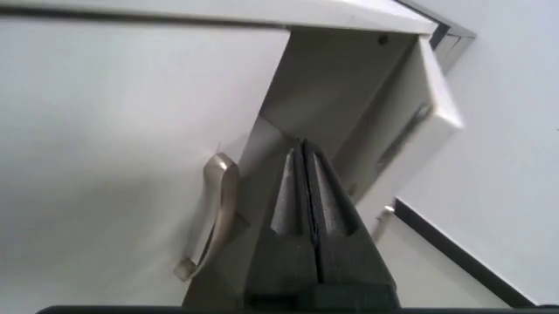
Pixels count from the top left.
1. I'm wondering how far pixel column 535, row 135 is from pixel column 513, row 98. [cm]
9.8 centimetres.
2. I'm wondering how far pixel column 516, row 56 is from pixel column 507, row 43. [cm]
3.3 centimetres.
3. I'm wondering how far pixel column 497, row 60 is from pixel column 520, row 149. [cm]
21.2 centimetres.
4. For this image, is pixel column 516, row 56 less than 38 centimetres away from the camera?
No.
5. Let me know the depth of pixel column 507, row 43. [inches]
23.1 inches.
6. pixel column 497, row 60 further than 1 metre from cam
No.
